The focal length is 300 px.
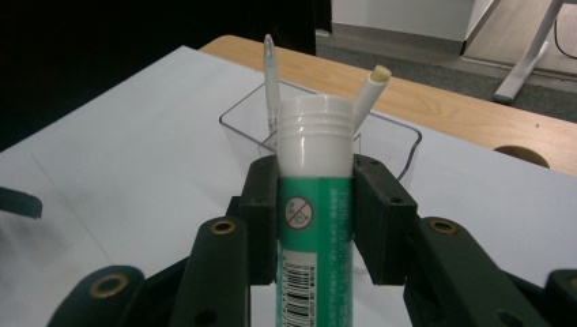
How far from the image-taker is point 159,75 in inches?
19.27

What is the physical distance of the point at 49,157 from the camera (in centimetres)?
38.8

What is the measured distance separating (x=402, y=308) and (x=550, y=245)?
4.76 inches

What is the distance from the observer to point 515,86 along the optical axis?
1190 mm

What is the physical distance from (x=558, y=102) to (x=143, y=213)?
149.6 centimetres

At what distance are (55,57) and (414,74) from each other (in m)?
1.43

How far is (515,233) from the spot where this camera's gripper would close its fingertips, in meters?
0.21

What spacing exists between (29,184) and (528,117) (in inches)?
23.23

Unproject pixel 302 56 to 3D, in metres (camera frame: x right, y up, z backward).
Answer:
(0.026, 0.179, -0.492)

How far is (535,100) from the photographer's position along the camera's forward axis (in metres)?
1.17

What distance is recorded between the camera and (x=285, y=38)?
1.43 metres

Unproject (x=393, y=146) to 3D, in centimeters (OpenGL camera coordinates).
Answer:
(7.1, 1.2, -19.6)

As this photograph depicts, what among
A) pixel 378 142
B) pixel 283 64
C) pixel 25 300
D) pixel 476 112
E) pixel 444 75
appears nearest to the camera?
pixel 378 142

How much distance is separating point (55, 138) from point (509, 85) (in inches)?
58.81

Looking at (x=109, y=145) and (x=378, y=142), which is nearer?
(x=378, y=142)

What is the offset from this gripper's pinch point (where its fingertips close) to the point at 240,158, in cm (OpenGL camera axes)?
(-4.7, 1.3, -12.5)

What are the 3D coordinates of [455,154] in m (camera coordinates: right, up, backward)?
(0.162, 0.009, -0.284)

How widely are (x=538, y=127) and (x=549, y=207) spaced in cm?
12.4

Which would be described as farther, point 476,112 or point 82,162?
point 82,162

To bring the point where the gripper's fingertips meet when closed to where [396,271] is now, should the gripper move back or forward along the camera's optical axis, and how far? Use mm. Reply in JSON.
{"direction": "back", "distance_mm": 40}

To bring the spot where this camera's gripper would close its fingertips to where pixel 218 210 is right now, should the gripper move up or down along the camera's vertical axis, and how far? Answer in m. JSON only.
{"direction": "down", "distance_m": 0.037}

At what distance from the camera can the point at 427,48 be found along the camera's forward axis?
1.53 metres

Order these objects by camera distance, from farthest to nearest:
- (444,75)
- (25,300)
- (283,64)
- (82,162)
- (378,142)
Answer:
(444,75) > (283,64) > (82,162) > (25,300) > (378,142)

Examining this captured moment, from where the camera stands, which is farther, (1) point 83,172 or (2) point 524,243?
(1) point 83,172

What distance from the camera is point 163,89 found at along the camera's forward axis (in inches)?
18.07

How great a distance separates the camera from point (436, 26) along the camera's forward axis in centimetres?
145.3

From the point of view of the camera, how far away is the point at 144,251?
0.27 meters
